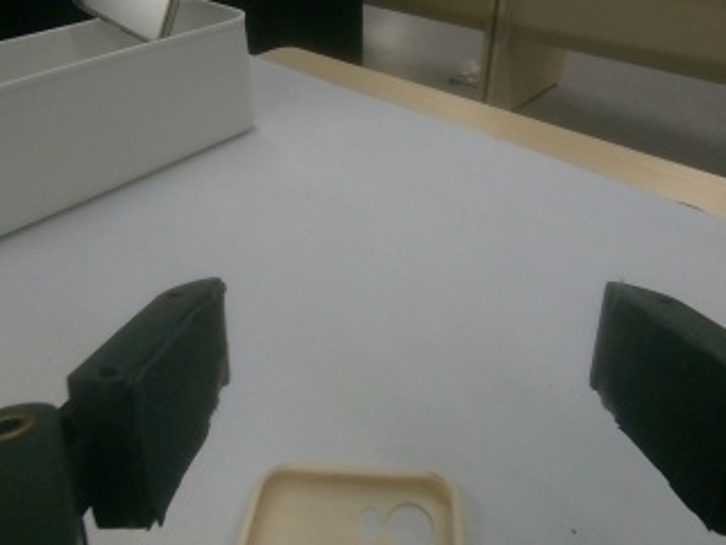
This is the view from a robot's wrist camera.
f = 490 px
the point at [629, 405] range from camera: 0.086 meters
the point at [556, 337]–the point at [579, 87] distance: 2.301 meters
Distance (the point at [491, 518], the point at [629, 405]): 0.128 meters
